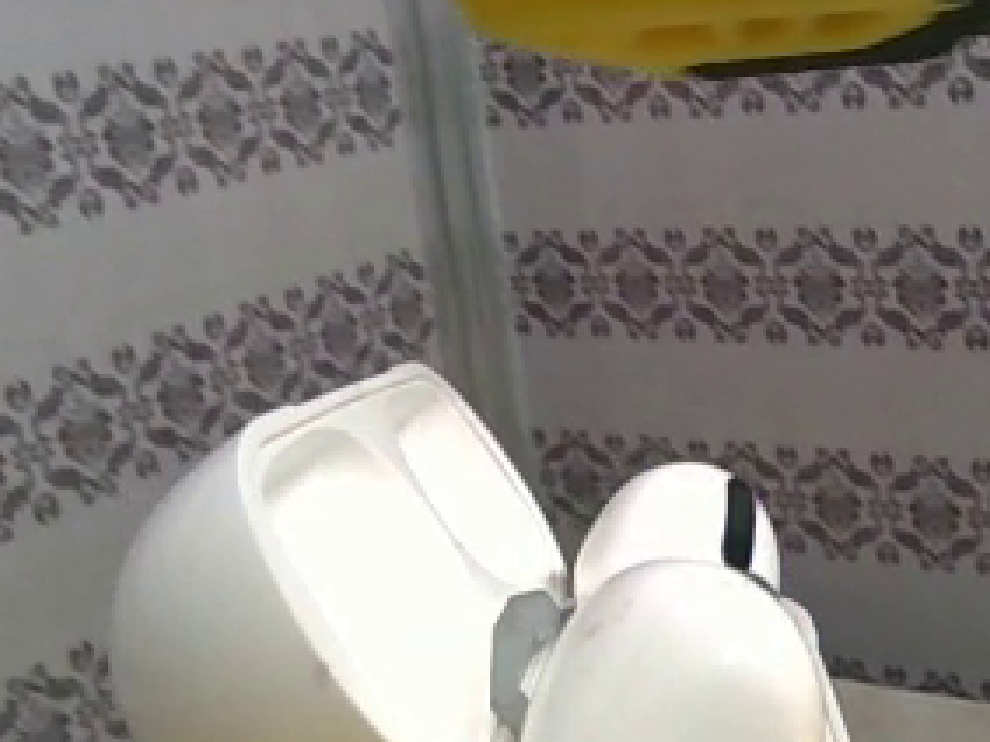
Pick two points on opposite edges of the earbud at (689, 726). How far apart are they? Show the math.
Actual size: about 1.5 cm
Opposite edges: (529, 711), (825, 739)
Size in the image = sqrt((825 - 529)^2 + (739 - 711)^2) = 297 px
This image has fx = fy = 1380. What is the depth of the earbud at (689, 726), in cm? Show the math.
Distance from the camera = focal length * actual size / size in the image = 1380 * 1.5 / 297 = 7.0 cm
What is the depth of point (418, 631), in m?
0.074
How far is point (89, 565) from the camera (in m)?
0.665
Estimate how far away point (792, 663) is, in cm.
6.9
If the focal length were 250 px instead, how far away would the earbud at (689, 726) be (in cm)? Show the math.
Distance from the camera = focal length * actual size / size in the image = 250 * 1.5 / 297 = 1.3 cm
